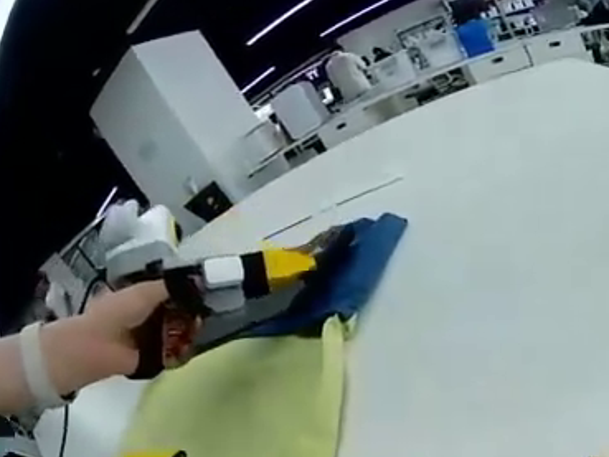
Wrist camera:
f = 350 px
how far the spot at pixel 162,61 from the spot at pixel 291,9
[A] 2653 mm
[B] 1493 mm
[A] 2653 mm
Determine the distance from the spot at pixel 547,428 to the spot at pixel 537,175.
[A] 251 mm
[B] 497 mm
[A] 251 mm
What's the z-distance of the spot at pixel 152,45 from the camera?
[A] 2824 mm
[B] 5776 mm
[A] 2824 mm
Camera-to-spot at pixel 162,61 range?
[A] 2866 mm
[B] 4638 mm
[A] 2866 mm
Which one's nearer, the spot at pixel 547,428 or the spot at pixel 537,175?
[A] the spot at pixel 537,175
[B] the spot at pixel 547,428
[B] the spot at pixel 547,428
